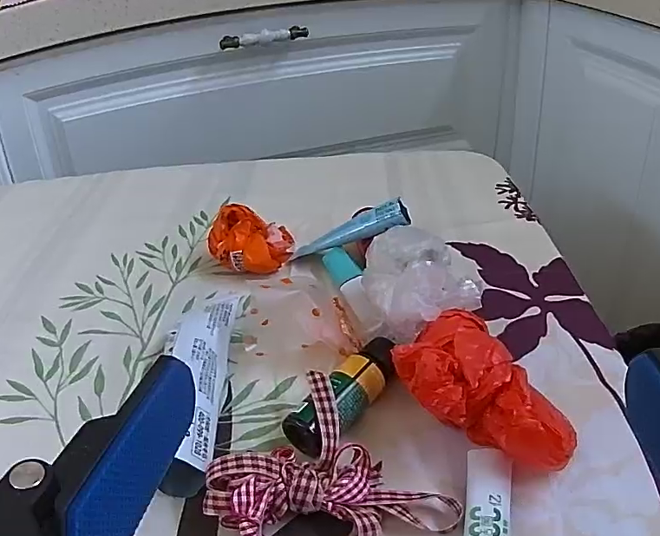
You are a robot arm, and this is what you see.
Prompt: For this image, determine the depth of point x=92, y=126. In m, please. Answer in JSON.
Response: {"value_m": 0.653}

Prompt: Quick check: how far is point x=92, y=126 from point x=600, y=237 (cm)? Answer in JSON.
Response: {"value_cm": 74.4}

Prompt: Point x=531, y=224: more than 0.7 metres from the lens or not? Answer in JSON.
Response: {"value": false}

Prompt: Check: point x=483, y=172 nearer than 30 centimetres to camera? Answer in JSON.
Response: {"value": false}

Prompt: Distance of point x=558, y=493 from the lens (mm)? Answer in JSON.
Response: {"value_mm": 199}

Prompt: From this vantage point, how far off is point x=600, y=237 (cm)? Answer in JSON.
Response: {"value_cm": 71.8}

